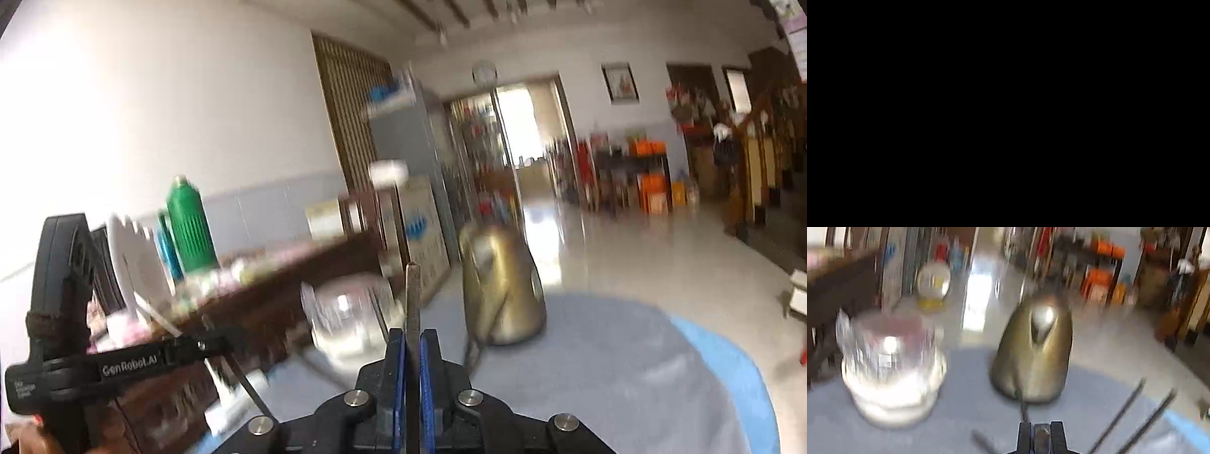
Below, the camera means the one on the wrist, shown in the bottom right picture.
Width across the brass-coloured kettle @ (1031, 354), please. Report lengths in centimeters. Return JSON. -> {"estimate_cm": 13.8}
What's the real length of the brass-coloured kettle @ (1031, 354), longest dimension? Report lengths in centimeters. Return JSON. -> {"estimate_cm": 20.2}
